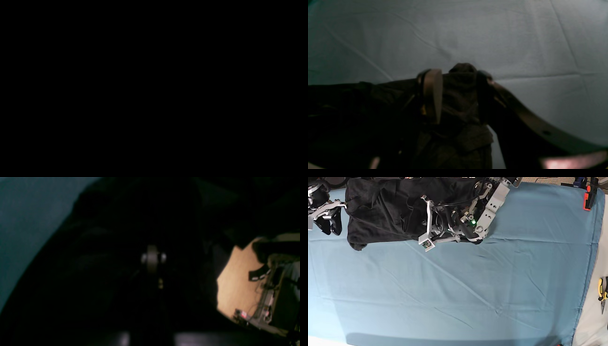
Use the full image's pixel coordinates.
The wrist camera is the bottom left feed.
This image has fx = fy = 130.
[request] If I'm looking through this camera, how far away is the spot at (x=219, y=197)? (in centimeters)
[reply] 14cm
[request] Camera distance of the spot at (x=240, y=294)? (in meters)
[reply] 1.23m
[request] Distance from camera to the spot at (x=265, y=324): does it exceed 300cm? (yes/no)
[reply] no
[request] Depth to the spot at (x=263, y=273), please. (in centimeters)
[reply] 129cm
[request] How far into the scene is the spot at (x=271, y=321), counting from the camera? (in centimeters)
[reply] 132cm
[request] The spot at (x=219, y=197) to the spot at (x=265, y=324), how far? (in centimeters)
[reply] 170cm
